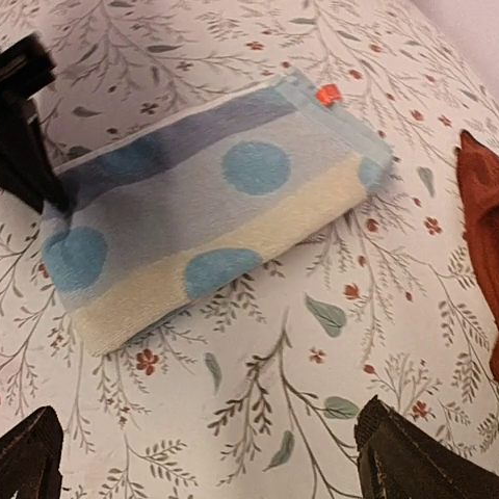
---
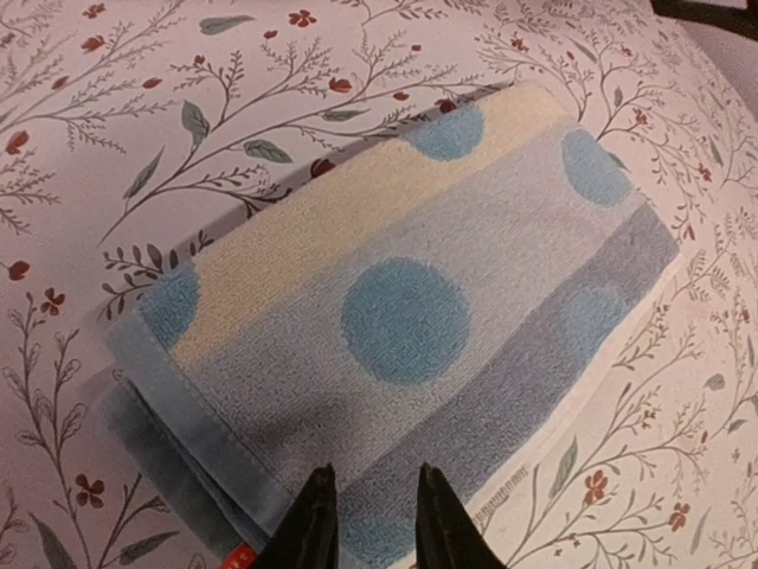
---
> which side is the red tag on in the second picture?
Left
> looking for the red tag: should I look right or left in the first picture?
Right
